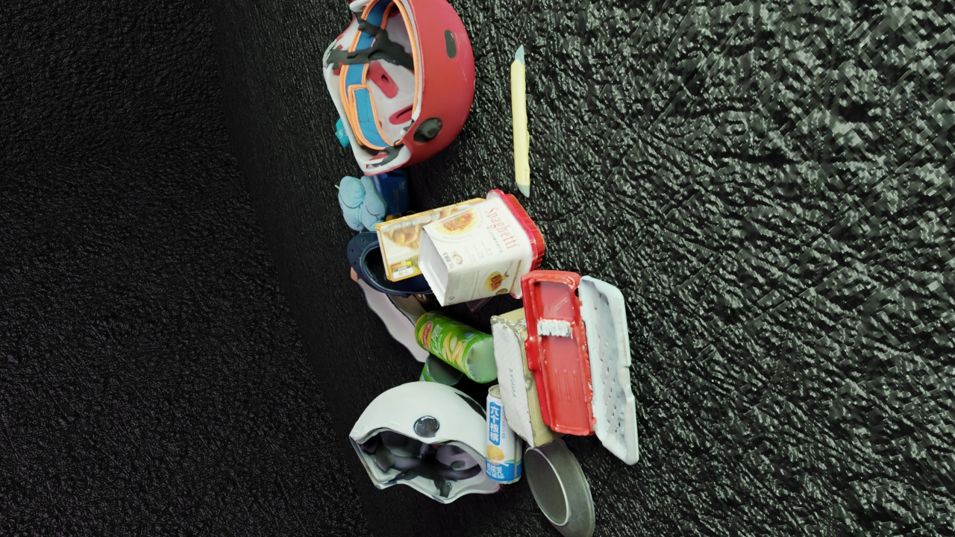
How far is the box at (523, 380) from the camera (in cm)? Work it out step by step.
Edge pixels: (500, 314), (540, 446)
Physical size ≈ 17.7 cm
Size in pixels = √((540 - 500)² + (446 - 314)²) = 138 px
Focal length ≈ 680 px
Depth = focal length × physical size / size in pixels = 680 × 17.7 / 138 = 87.2 cm
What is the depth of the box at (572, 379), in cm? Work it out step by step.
Edge pixels: (599, 279), (616, 457)
Physical size ≈ 19.7 cm
Size in pixels = √((616 - 599)² + (457 - 279)²) = 179 px
Depth = focal length × physical size / size in pixels = 680 × 19.7 / 179 = 74.8 cm
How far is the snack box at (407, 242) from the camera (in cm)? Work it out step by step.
Edge pixels: (375, 228), (484, 200)
Physical size ≈ 14.8 cm
Size in pixels = √((484 - 375)² + (228 - 200)²) = 113 px
Depth = focal length × physical size / size in pixels = 680 × 14.8 / 113 = 89.1 cm
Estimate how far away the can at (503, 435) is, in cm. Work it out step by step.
Edge pixels: (498, 384), (497, 482)
Physical size ≈ 14.2 cm
Size in pixels = √((498 - 497)² + (482 - 384)²) = 98 px
Depth = focal length × physical size / size in pixels = 680 × 14.2 / 98 = 98.5 cm
